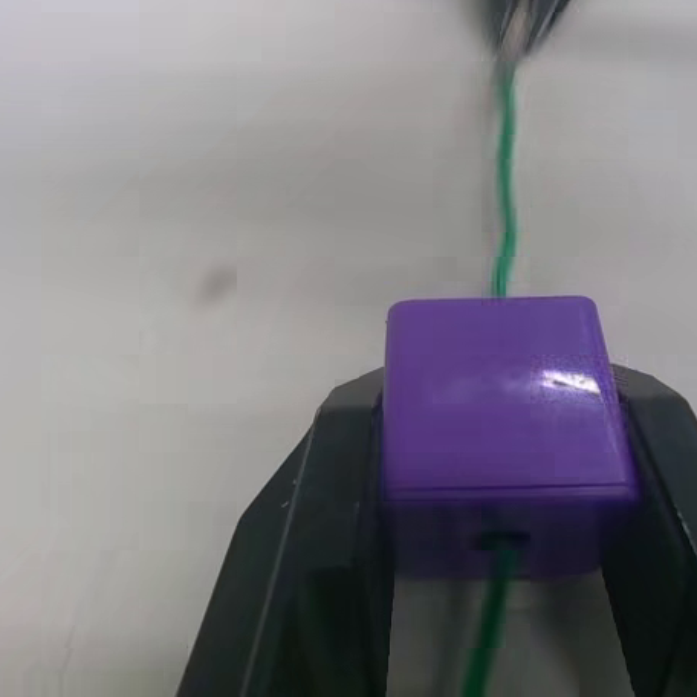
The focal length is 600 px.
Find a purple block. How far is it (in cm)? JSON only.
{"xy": [505, 440], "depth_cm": 6.9}
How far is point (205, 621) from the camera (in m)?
0.056
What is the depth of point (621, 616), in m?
0.075
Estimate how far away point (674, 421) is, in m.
0.071
